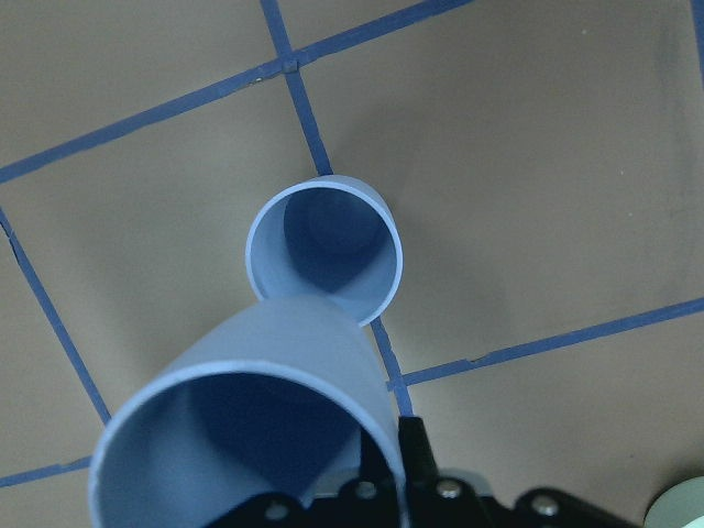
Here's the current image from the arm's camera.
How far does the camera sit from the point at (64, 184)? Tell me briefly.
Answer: Roughly 35.8 cm.
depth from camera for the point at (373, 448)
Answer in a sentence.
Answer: It's 13.5 cm away.
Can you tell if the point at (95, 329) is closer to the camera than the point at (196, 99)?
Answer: Nope.
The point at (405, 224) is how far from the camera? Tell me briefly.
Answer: About 34.4 cm from the camera.
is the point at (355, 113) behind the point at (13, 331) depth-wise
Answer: Nope.
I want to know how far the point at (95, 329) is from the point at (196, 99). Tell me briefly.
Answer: Looks like 19.2 cm.
